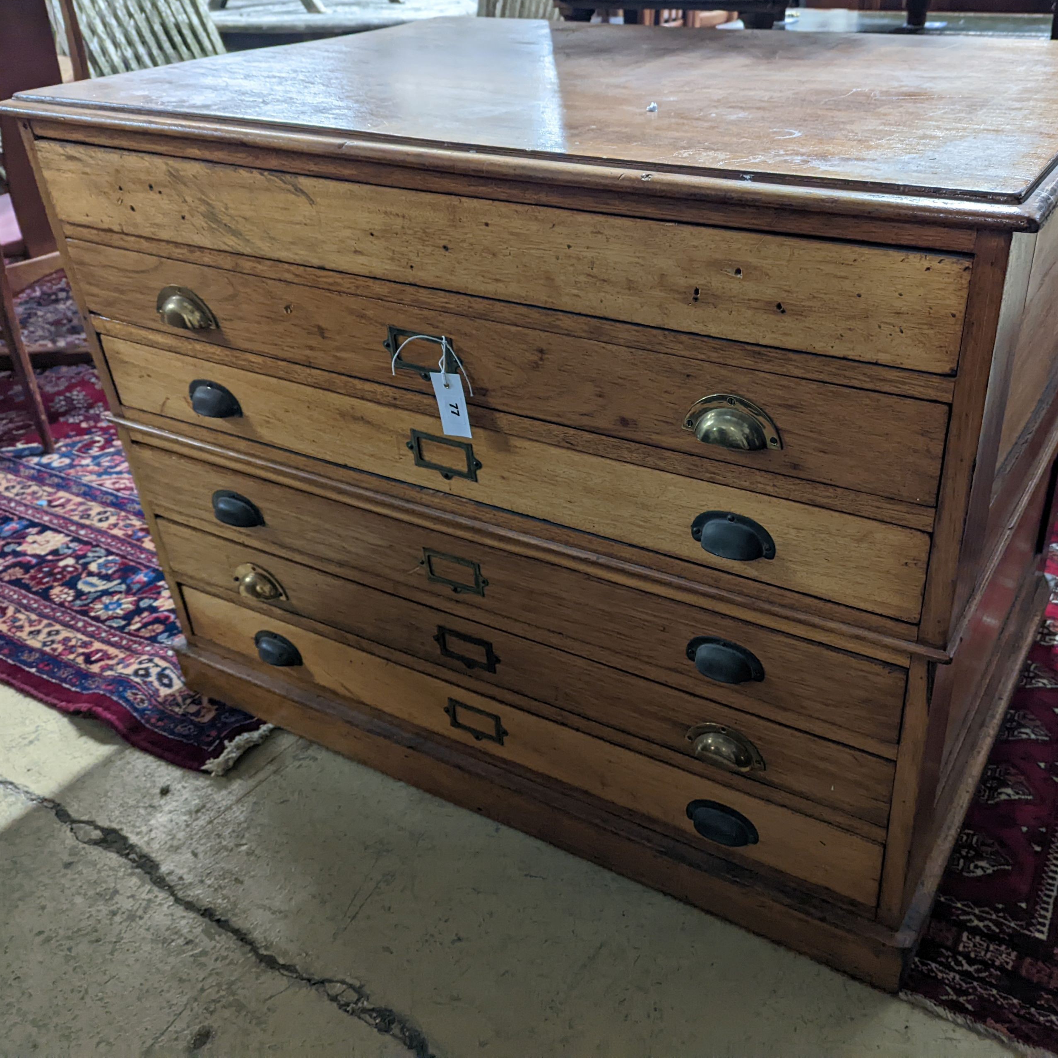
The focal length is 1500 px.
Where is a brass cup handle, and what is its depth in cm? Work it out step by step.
Position in the image: (732, 424)
Endpoints: (687, 412), (781, 438)
Apparent size = sqrt((781 - 687)**2 + (438 - 412)**2) = 98 px
Physical size ~ 9.6 cm
Depth = focal length * physical size / apparent size = 1500 * 9.6 / 98 = 146.9 cm
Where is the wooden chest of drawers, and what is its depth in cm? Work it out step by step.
Position in the image: (628, 421)
Endpoints: (55, 230), (1037, 560)
Apparent size = sqrt((1037 - 55)**2 + (560 - 230)**2) = 1036 px
Physical size ~ 113.9 cm
Depth = focal length * physical size / apparent size = 1500 * 113.9 / 1036 = 164.9 cm
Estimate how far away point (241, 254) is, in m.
1.707
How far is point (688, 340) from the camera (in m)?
1.470
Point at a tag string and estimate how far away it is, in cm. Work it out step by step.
Position in the image: (443, 353)
Endpoints: (399, 343), (471, 378)
Apparent size = sqrt((471 - 399)**2 + (378 - 343)**2) = 80 px
Physical size ~ 8.6 cm
Depth = focal length * physical size / apparent size = 1500 * 8.6 / 80 = 161.2 cm
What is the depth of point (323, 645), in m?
2.020
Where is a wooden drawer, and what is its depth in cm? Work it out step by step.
Position in the image: (535, 253)
Endpoints: (44, 171), (960, 320)
Apparent size = sqrt((960 - 44)**2 + (320 - 171)**2) = 928 px
Physical size ~ 92.5 cm
Depth = focal length * physical size / apparent size = 1500 * 92.5 / 928 = 149.5 cm
